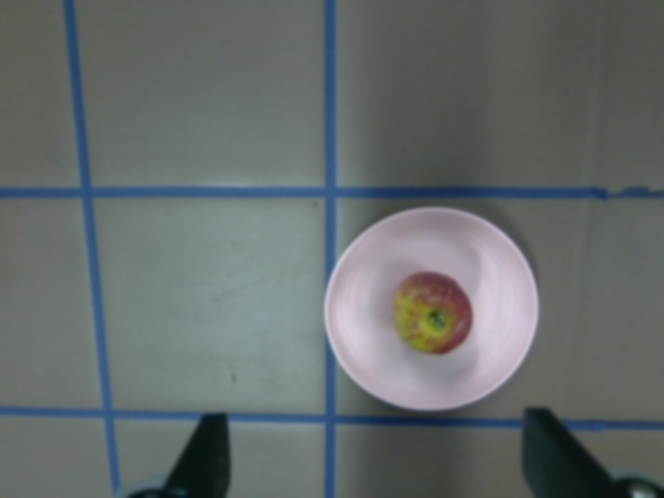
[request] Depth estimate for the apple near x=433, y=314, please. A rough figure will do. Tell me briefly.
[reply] 406 mm or so.
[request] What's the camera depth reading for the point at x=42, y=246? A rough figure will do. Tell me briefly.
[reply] 486 mm or so.
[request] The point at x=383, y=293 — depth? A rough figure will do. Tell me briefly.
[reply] About 474 mm.
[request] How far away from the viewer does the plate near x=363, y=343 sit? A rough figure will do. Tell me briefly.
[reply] 483 mm.
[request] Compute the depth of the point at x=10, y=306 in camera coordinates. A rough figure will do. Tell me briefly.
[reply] I'd estimate 500 mm.
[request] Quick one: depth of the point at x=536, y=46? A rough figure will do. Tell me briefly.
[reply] It's 428 mm away.
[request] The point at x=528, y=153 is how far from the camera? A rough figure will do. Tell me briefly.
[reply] The point at x=528, y=153 sits about 446 mm away.
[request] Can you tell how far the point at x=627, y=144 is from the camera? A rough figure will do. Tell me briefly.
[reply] The depth is 440 mm.
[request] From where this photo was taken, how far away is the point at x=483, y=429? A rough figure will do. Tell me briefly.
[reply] Maybe 503 mm.
